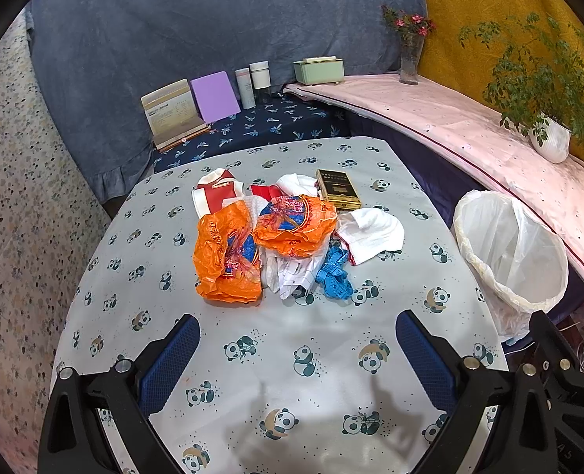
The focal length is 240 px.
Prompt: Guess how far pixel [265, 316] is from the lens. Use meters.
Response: 0.26 meters or so.

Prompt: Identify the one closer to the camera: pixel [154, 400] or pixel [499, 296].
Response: Pixel [154, 400] is closer.

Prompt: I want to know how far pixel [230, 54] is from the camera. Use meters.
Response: Close to 0.79 meters.

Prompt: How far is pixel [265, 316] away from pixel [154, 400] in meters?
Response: About 0.20 meters apart.

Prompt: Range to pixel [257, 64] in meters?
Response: 0.84 meters.

